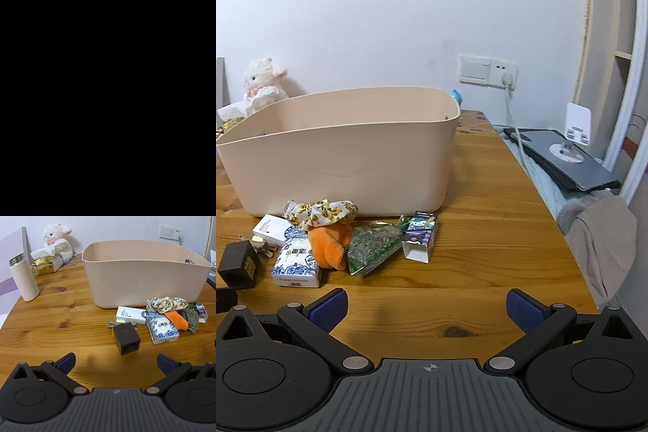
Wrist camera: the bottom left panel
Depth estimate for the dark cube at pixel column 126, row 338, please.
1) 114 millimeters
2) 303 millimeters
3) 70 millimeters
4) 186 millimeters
4

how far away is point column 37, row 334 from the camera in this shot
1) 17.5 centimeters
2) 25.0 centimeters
2

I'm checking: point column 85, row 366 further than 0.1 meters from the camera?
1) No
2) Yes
2

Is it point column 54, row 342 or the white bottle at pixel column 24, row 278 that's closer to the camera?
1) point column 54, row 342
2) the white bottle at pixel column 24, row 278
1

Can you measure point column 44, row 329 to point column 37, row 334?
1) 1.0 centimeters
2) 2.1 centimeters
2

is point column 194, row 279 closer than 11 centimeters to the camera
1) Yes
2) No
2

